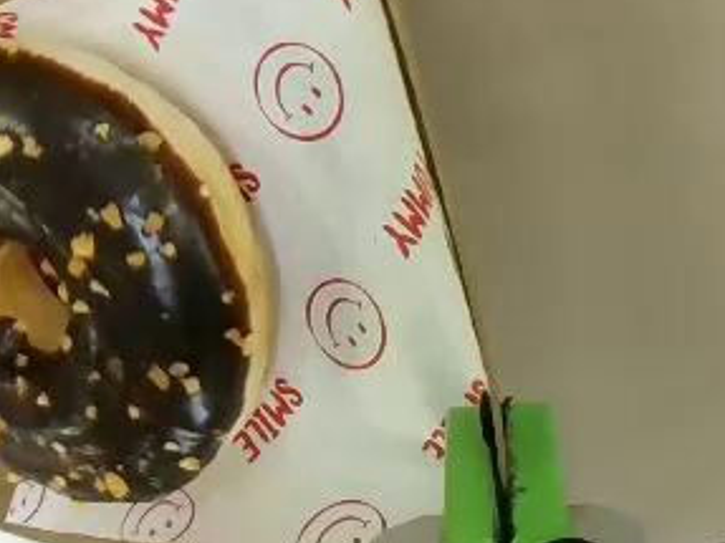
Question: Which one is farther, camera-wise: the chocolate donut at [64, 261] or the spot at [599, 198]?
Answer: The spot at [599, 198] is the farther one.

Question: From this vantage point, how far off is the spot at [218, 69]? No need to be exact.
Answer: Its depth is about 142 mm.

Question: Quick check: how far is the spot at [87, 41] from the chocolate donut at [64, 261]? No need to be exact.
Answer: About 37 mm apart.

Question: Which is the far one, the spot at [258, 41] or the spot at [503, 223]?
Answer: I'd go with the spot at [503, 223].

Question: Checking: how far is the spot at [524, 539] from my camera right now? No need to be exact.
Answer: The depth is 118 mm.

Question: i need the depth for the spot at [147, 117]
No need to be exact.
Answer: Estimated at 138 mm.

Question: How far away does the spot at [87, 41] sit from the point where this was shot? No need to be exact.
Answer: Somewhere near 148 mm.

